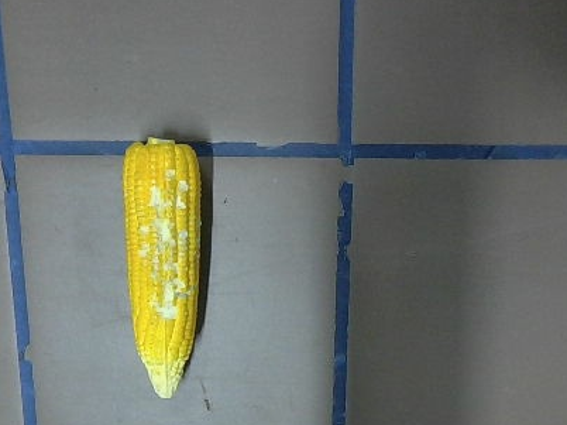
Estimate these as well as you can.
### What does the corn measure across?
1.8 inches

